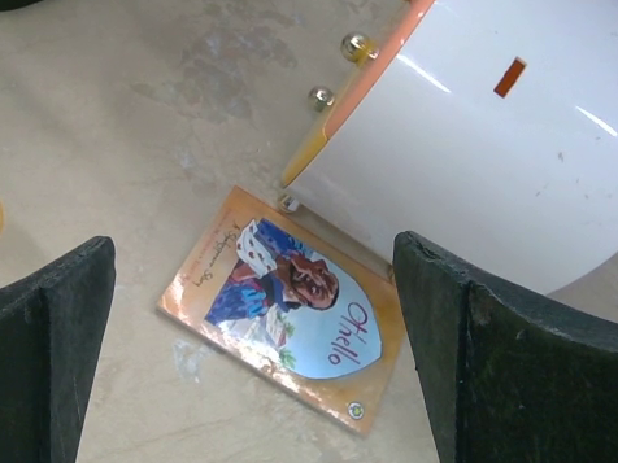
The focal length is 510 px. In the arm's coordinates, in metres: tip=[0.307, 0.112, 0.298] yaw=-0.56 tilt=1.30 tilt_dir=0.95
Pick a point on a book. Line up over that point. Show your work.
Book: pixel (274, 296)
Spot straight below the gripper: (166, 342)
Gap right in the image ≈ 0.088 m
Gap up in the image ≈ 0.040 m
Image right, in the arm's axes = (cos(yaw), sin(yaw)) = (cos(-0.56), sin(-0.56)) = (0.847, -0.531)
Image up, in the arm's axes = (-sin(yaw), cos(yaw)) = (0.531, 0.847)
Move = gap right × image right + gap up × image up = 0.088 × (0.847, -0.531) + 0.040 × (0.531, 0.847) = (0.096, -0.013) m
Target = tip + move = (0.307, 0.112) + (0.096, -0.013) = (0.403, 0.099) m
Length of the move = √(0.096² + (-0.013)²) = 0.097 m
Lined up to begin with (within 0.02 m)? 0.097 ≥ 0.02, so no
